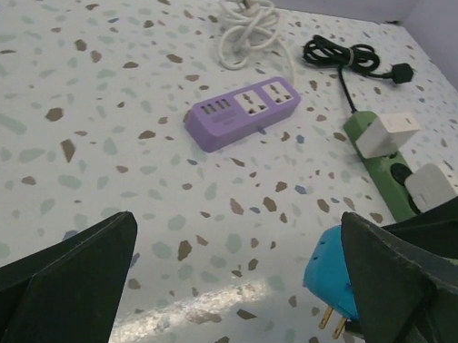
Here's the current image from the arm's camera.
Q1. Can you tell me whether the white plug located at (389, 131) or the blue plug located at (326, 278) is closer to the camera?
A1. The blue plug is closer.

